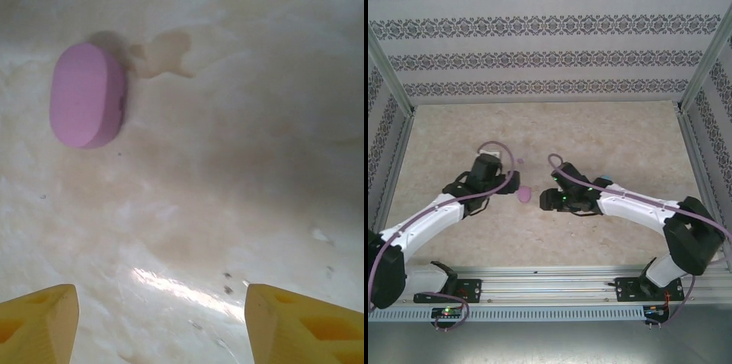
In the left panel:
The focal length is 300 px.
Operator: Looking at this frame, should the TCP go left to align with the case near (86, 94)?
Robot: Yes
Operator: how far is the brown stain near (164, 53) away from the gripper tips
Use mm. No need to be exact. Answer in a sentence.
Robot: The brown stain near (164, 53) is located 137 mm from the end effector's fingertips.
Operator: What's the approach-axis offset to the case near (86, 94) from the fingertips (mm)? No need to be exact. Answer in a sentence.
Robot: Measured along the approach axis, the fingertips are short of the case near (86, 94) by 104 mm.
